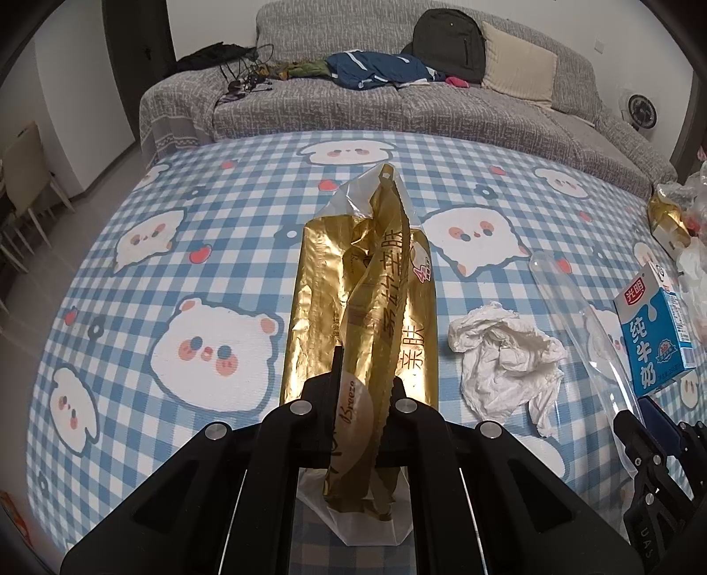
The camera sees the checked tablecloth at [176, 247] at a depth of 22.4cm.
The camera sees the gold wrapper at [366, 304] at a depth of 8.5cm.
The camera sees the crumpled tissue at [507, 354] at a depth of 13.7cm.
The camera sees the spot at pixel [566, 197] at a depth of 28.0cm.
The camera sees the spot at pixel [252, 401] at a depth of 14.7cm.
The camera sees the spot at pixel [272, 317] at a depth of 18.1cm.
